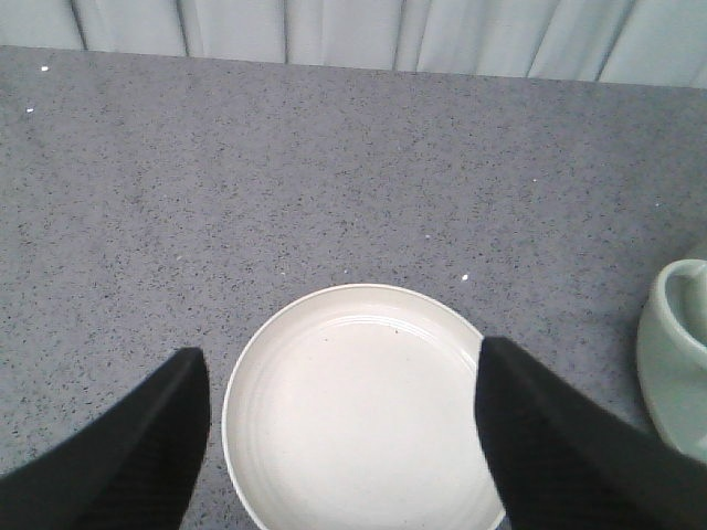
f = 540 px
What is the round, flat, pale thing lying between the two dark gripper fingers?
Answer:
A plate
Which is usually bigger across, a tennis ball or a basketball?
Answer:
A basketball is bigger across than a tennis ball.
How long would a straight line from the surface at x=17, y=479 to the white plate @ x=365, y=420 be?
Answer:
roughly 32.1 centimetres
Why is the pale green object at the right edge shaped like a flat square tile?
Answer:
It isn't a flat square tile; the pale green object is rounded and hollow, with a curved rim.
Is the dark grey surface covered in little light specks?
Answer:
Yes, it's speckled.
